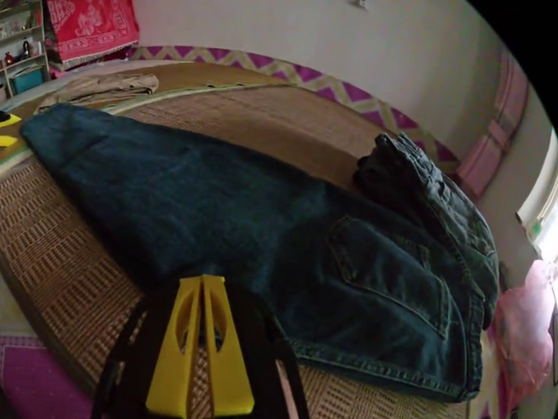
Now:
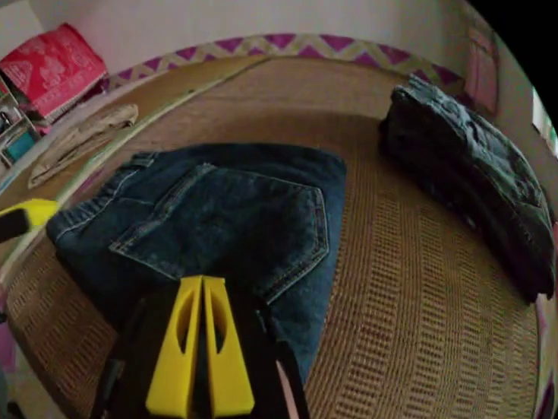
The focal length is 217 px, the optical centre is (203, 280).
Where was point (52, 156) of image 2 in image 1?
[66, 94]
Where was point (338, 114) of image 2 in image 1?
[328, 147]
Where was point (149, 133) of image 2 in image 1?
[164, 105]
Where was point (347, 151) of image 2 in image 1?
[326, 174]
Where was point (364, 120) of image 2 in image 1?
[349, 157]
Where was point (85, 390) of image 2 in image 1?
[75, 289]
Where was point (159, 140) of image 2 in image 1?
[172, 113]
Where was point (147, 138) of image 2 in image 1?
[162, 108]
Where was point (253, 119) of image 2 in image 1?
[259, 126]
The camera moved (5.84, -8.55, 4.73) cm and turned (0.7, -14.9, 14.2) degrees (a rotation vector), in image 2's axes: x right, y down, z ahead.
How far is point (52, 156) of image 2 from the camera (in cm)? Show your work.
In image 1: (66, 94)
Lens distortion: too large to triangulate
Estimated depth ≈ 59.6 cm
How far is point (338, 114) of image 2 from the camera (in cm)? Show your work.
In image 1: (328, 147)
Lens distortion: too large to triangulate
Estimated depth ≈ 37.6 cm
